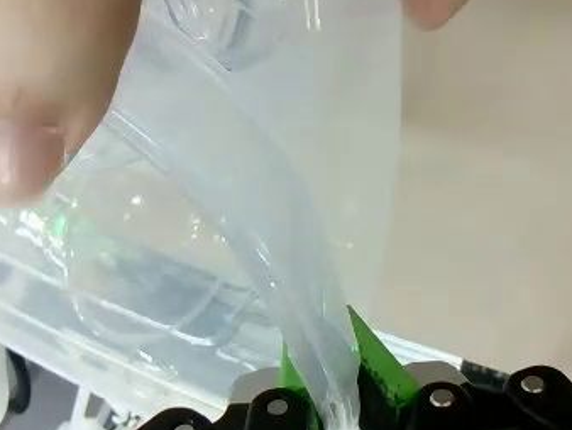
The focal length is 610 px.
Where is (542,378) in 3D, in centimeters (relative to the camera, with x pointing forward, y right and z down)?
(11.6, 5.2, 3.4)

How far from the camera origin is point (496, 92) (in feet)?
0.937

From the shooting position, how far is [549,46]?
25.3 centimetres

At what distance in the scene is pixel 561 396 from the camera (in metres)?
0.109

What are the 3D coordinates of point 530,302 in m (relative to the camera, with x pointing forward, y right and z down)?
(0.400, 0.168, 0.061)

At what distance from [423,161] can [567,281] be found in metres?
0.129

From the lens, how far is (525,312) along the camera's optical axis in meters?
0.411

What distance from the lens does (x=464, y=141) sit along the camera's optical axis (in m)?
0.319

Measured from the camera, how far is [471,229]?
0.370 meters

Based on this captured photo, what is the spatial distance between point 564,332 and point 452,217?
135 millimetres

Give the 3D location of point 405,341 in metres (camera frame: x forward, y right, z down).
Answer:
(0.511, 0.101, 0.108)

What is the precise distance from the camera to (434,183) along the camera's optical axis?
13.91 inches

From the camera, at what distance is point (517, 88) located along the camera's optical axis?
278 millimetres

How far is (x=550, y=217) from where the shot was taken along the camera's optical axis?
0.333 metres
